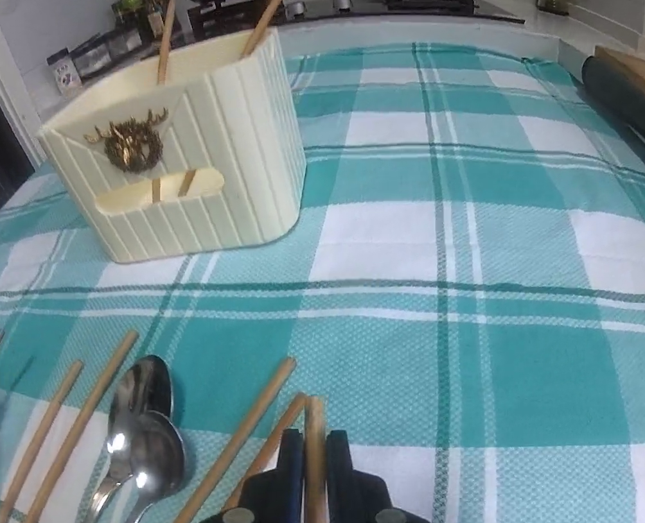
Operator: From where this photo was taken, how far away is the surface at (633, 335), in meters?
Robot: Roughly 0.169 m from the viewpoint.
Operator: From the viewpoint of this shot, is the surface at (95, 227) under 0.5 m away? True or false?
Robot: True
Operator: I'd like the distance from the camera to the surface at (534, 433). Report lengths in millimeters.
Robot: The camera is 145 mm from the surface at (534, 433).
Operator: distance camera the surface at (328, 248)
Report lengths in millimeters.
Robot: About 250 mm from the camera.
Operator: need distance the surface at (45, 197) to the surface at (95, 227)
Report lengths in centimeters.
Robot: Approximately 27.0 cm.
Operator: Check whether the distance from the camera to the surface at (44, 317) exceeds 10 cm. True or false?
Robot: True
